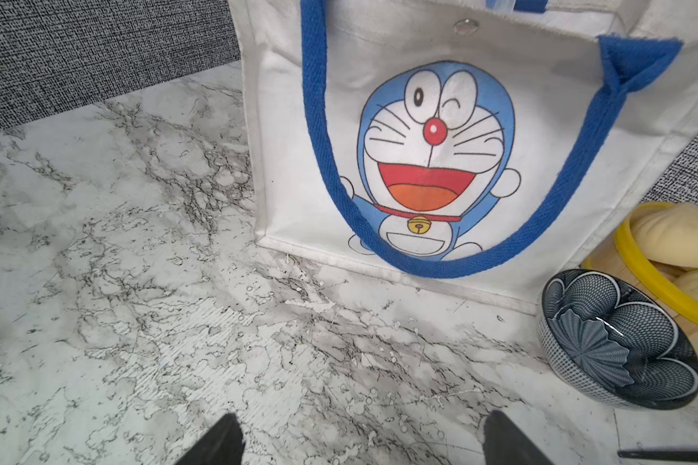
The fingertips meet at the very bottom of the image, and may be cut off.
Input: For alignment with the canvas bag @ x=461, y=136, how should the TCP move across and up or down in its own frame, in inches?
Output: 2.6 inches right, 2.6 inches up
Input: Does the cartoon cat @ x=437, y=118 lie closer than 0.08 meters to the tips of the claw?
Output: no
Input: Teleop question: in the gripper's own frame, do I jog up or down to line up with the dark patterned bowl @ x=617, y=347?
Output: down
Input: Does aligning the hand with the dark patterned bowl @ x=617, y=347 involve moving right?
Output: yes
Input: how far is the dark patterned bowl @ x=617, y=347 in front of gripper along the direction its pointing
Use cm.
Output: about 15.4 centimeters
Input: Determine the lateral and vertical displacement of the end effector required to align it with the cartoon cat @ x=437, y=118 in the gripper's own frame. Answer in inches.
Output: 1.9 inches right, 3.0 inches up
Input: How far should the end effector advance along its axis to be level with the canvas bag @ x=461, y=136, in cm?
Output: about 16.2 centimeters
